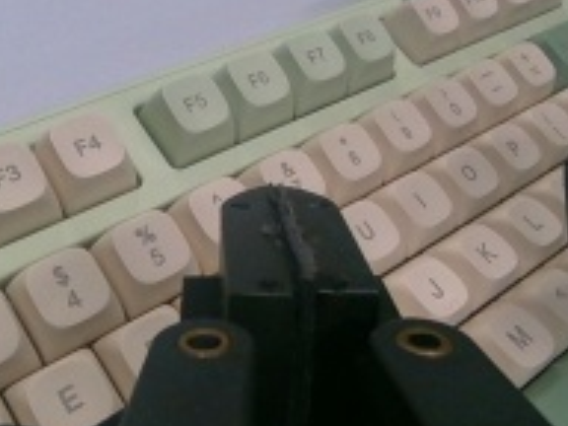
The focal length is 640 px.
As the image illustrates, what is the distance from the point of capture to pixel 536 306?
0.506 feet

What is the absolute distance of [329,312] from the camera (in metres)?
0.08

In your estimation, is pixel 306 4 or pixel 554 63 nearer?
pixel 554 63

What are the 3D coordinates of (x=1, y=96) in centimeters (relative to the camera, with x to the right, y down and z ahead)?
(-8.4, -3.5, 18.4)

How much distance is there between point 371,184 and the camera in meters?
0.16

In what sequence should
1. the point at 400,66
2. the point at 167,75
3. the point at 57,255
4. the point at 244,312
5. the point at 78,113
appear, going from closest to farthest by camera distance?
1. the point at 244,312
2. the point at 57,255
3. the point at 78,113
4. the point at 167,75
5. the point at 400,66

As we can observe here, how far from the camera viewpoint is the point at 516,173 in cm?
17.8

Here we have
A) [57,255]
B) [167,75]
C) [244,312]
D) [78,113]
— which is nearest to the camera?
[244,312]

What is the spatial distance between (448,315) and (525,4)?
120mm

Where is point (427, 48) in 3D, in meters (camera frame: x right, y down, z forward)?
(0.041, -0.047, 0.194)

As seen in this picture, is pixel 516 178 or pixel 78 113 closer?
pixel 78 113

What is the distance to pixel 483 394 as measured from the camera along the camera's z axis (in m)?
0.07

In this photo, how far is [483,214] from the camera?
6.72 inches

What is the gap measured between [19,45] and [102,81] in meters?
0.03

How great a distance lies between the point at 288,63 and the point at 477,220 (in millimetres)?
62

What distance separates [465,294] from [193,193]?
0.07 m

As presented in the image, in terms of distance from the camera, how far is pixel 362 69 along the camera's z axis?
17.8cm

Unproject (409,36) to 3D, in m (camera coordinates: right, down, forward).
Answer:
(0.036, -0.051, 0.195)

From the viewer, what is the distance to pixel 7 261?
0.12 meters

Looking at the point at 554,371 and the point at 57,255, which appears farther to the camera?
the point at 554,371

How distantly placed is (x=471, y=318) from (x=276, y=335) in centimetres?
8.9

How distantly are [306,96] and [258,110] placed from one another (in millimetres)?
17

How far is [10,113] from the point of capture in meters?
0.18
